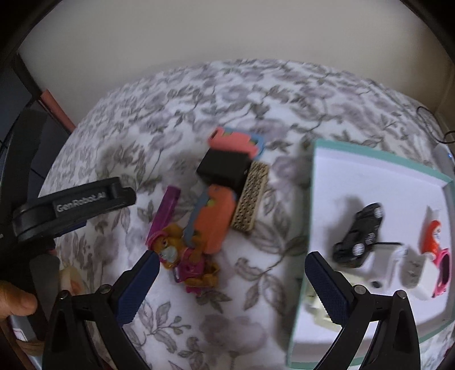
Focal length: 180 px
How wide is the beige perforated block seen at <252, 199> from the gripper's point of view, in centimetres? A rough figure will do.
2 cm
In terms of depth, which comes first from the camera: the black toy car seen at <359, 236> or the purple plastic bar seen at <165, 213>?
the black toy car
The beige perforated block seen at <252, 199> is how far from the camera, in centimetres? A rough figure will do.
18 cm
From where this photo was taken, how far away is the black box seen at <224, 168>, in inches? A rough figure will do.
7 in
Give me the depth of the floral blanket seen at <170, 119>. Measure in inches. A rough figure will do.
11 in
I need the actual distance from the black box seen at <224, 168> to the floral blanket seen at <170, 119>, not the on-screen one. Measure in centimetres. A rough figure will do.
19 cm
